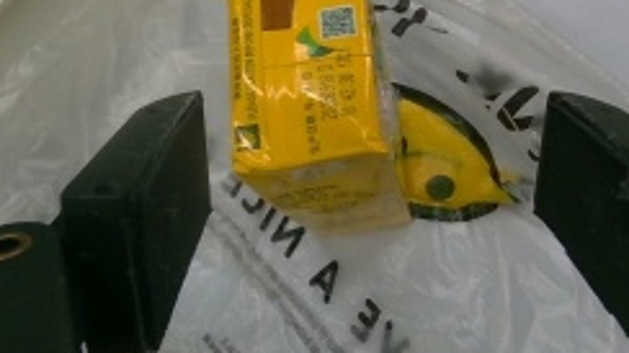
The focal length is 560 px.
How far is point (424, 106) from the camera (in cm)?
24.8
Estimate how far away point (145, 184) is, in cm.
7.2
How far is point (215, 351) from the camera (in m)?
0.23
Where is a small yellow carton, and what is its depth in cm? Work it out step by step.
Pixel: (313, 109)
Endpoints: (232, 104), (385, 82)
Size in the image = √((385 − 232)² + (104 − 82)²) = 155 px
Real size ≈ 4.0 cm
Distance = focal length × real size ÷ size in the image = 560 × 4.0 ÷ 155 = 14.5 cm
